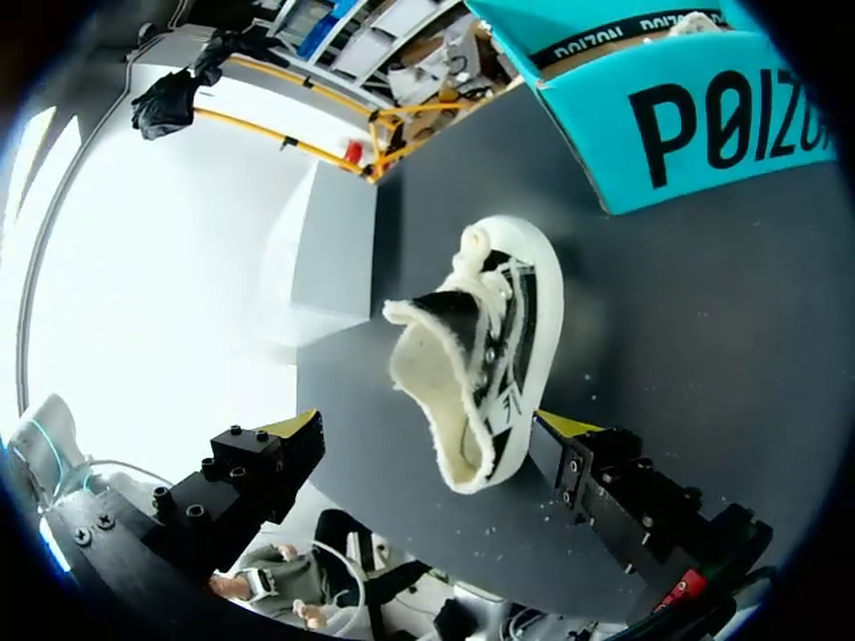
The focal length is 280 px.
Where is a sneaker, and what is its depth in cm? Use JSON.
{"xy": [476, 346], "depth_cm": 17.9}
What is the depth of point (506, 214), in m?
0.29
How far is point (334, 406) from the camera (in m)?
0.52
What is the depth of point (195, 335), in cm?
112.3
